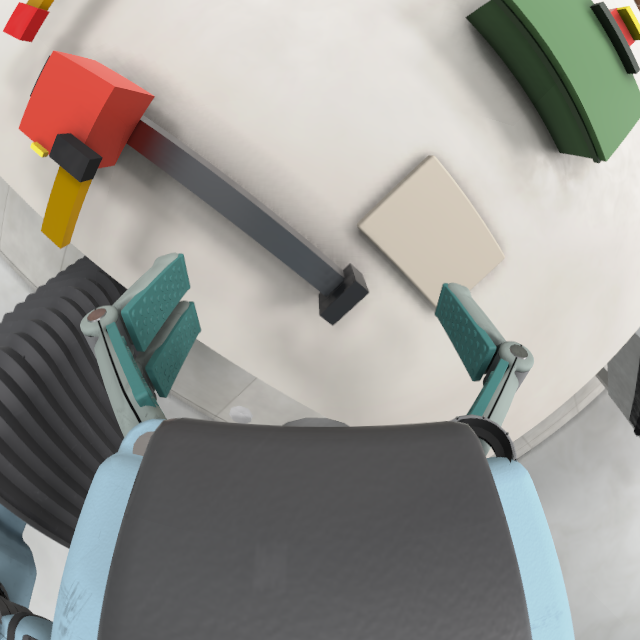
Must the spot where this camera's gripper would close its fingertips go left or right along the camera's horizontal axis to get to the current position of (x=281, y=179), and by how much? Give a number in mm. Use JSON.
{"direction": "left", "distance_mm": 33}

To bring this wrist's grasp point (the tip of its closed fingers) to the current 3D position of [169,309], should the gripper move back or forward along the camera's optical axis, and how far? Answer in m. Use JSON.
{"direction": "back", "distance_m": 0.024}

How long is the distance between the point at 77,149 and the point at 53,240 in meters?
0.081

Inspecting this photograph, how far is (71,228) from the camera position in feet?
0.501

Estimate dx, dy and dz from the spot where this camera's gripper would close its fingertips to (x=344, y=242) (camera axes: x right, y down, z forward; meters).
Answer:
(0.026, -0.063, 0.137)

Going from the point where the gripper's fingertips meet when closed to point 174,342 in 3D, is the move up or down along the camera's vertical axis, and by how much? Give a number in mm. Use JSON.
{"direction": "down", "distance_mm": 21}

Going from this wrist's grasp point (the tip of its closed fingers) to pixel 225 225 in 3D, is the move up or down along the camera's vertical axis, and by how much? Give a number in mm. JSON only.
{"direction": "up", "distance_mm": 79}

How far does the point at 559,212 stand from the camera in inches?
9.57

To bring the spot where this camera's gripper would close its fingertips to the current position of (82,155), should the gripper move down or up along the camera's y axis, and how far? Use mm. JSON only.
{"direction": "up", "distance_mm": 90}

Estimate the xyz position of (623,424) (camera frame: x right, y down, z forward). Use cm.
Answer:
(274.2, 94.4, 140.7)

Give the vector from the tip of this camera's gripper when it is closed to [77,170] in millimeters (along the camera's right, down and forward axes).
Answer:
(-151, -83, -15)

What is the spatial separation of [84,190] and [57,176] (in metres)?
0.027

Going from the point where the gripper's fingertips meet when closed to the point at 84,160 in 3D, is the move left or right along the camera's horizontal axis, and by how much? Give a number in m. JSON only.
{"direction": "left", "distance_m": 0.144}

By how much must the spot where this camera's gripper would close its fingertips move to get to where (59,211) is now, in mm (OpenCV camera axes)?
(-189, -68, 5)

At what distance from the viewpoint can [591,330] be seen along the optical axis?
1.122 feet

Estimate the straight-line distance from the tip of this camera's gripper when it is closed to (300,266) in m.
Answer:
0.115

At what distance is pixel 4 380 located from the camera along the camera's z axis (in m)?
0.236

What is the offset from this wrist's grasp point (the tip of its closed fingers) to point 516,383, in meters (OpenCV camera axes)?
(0.070, 0.034, -0.051)

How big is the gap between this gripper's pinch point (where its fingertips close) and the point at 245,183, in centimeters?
16.6

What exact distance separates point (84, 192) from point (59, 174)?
0.027 m
